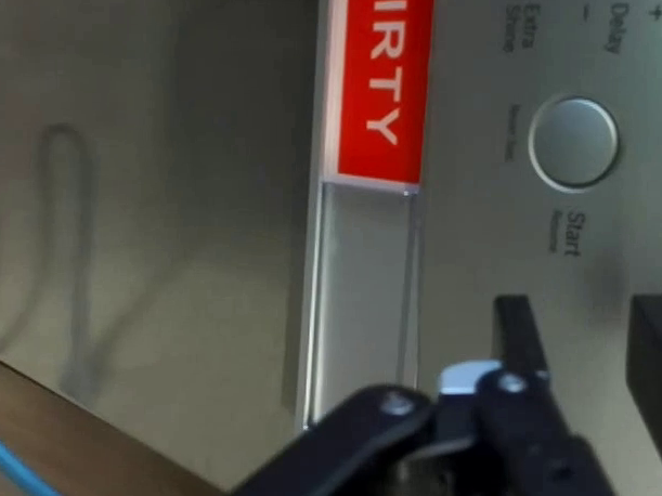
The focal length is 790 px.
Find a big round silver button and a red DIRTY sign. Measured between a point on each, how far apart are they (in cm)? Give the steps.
Big round silver button: at (574, 143), depth ≈ 19.1 cm
Red DIRTY sign: at (387, 46), depth ≈ 23.1 cm
Offset in the image plane ≈ 5.8 cm
Depth offset = 23.1 − 19.1 = 4.0 cm
Straight-line distance = √(offset in the image plane² + depth offset²) = √(5.8² + 4.0²) = 7.0 cm
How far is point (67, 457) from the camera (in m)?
0.41
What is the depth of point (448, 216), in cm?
21.6
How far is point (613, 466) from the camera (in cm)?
19.3
